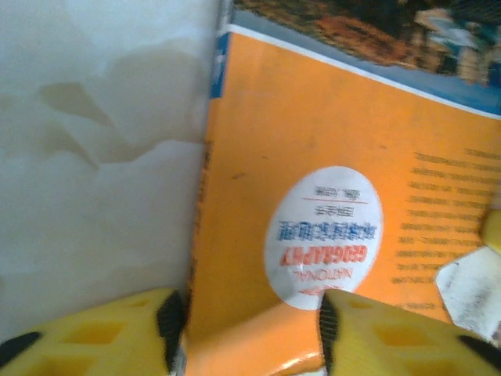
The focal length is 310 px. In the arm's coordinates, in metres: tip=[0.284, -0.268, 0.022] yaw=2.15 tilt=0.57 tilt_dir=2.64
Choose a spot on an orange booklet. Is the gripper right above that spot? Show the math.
Orange booklet: at (352, 171)
Going straight down, the gripper lands at: (244, 299)
Gap right in the image: about 0.040 m
Gap up in the image: about 0.039 m
Image right, in the arm's axes = (cos(yaw), sin(yaw)) = (cos(2.15), sin(2.15)) = (-0.547, 0.837)
Image up, in the arm's axes = (-sin(yaw), cos(yaw)) = (-0.837, -0.547)
Move = gap right * image right + gap up * image up = 0.040 * (-0.547, 0.837) + 0.039 * (-0.837, -0.547) = (-0.055, 0.012) m
Goal = tip + move = (0.284, -0.268) + (-0.055, 0.012) = (0.229, -0.256) m
Distance to move = sqrt((-0.055)^2 + 0.012^2) = 0.056 m
Lined up (within 0.02 m)? 0.056 >= 0.02, so no
